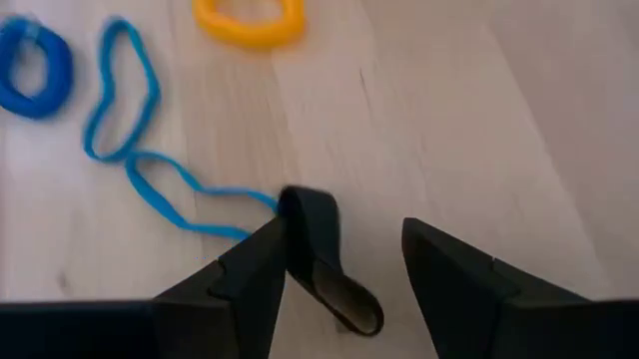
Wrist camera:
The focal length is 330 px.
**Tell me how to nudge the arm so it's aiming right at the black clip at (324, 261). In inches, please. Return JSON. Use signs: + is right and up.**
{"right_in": -0.3, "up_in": -0.4}

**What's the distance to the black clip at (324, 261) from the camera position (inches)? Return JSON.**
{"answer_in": 4.3}

